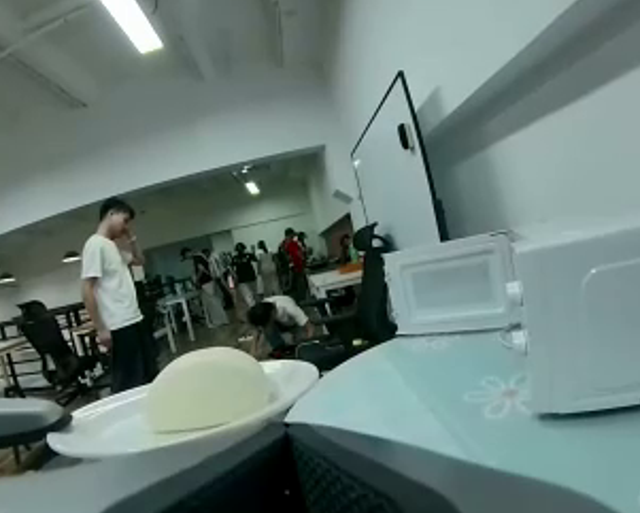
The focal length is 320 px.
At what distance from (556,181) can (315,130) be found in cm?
280.6

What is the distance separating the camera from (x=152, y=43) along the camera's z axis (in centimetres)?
200.7

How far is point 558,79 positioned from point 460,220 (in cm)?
94.1

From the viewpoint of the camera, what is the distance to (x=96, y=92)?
3104 mm

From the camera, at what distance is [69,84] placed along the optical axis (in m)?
2.74

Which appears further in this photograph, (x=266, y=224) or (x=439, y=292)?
(x=266, y=224)

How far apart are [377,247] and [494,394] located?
1521mm

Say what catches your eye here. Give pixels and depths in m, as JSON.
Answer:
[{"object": "plate", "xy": [109, 428], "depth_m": 0.158}]

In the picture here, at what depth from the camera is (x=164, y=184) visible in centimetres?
331.9

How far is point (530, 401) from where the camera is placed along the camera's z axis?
41.0 centimetres

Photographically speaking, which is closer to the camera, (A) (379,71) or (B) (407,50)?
(B) (407,50)

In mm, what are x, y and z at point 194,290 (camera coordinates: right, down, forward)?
(-1988, 546, 4836)

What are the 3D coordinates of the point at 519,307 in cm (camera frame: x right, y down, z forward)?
(29.2, 7.3, 43.4)

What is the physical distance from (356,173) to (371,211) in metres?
0.39

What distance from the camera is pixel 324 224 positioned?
4.91 m

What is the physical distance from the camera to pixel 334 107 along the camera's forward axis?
10.878 ft

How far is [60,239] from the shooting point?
4300mm

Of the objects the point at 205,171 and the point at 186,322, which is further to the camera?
the point at 186,322
